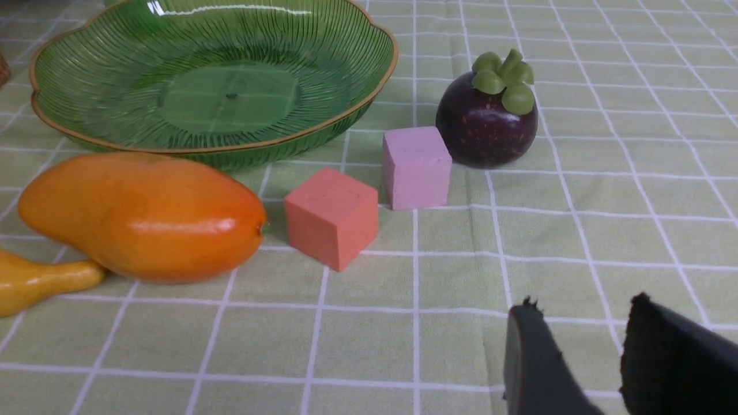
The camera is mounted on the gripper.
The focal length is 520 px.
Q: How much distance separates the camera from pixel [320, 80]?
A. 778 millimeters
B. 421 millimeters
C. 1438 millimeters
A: B
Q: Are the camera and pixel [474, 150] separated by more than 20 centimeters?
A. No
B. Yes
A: B
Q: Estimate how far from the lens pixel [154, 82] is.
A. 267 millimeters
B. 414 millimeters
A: B
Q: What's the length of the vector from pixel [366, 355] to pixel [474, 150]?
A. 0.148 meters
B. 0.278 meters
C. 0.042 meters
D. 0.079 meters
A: A
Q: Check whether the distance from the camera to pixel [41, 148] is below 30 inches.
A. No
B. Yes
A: B
